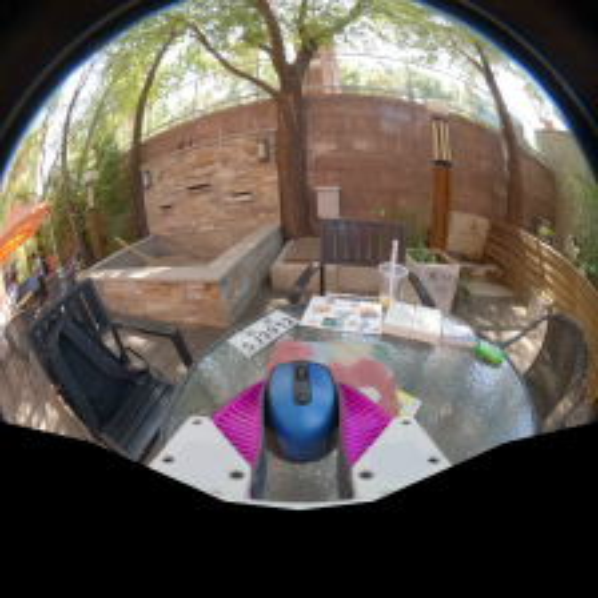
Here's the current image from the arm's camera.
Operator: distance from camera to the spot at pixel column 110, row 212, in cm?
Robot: 283.3 cm, roughly.
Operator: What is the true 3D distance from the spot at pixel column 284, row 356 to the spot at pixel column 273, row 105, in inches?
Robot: That's roughly 137.6 in.
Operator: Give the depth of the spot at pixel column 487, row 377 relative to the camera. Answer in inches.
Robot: 14.6 in, roughly.
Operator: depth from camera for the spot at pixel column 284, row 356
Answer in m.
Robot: It's 0.502 m away.
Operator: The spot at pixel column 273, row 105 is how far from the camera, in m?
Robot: The spot at pixel column 273, row 105 sits about 2.449 m away.
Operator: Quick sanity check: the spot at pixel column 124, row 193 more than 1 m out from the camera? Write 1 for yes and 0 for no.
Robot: 1
